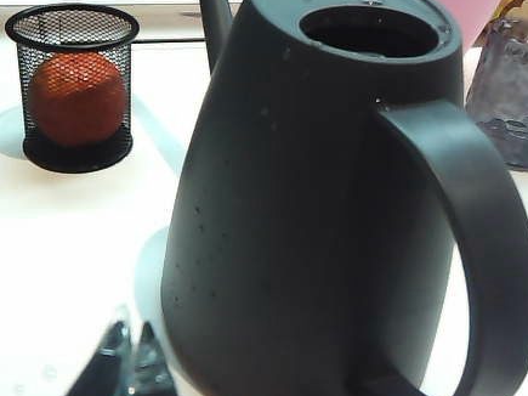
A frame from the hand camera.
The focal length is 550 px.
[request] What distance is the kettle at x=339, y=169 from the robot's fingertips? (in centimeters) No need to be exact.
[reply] 11
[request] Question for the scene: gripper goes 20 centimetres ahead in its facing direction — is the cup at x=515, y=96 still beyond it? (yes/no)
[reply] Yes.
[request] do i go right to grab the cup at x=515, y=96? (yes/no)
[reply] Yes.
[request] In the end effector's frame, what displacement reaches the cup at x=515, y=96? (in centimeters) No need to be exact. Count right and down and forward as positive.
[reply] (25, 10, 30)
